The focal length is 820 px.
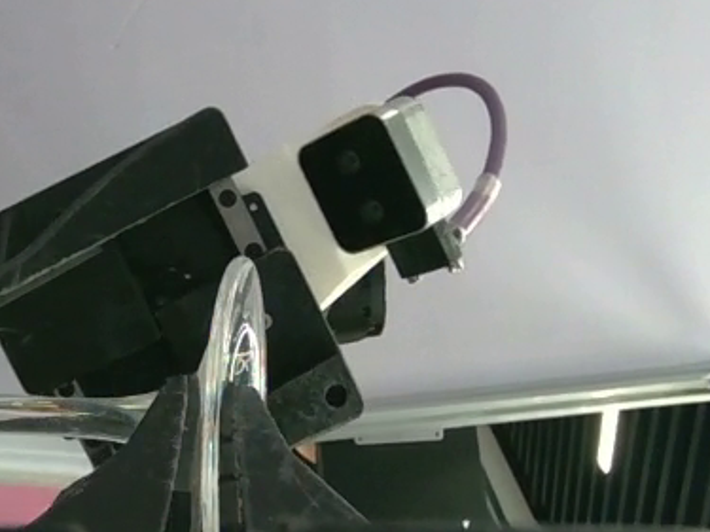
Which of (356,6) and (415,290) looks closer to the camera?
(356,6)

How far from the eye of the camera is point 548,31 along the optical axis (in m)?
0.78

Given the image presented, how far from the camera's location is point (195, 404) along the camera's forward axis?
0.388ft

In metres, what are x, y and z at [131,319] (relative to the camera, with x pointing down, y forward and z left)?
(0.018, 0.267, 0.075)

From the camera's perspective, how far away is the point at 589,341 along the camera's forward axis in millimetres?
934

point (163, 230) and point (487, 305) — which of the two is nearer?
point (163, 230)

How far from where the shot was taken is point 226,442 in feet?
0.34

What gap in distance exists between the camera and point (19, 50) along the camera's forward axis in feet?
2.28

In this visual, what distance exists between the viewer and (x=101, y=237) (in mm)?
232

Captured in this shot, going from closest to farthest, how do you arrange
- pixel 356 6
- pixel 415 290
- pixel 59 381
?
pixel 59 381
pixel 356 6
pixel 415 290

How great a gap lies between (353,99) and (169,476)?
70.4 cm

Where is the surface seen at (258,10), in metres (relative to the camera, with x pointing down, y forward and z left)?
(-0.225, 0.719, 0.087)

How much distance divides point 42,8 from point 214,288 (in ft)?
1.71

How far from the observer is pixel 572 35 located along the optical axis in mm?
780

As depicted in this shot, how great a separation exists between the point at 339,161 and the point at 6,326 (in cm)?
12.5

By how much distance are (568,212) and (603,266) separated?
0.07 meters

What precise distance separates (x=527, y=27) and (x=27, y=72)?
1.479 feet

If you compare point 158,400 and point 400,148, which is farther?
point 400,148

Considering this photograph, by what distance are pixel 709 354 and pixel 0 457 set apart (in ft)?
2.50

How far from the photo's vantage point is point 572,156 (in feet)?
2.73

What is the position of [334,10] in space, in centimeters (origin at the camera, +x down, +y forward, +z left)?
(-22.5, 73.2, 2.1)

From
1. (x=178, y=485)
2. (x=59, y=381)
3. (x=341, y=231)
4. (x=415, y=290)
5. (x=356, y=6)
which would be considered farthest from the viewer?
(x=415, y=290)

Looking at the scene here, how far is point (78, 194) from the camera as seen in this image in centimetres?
25.0
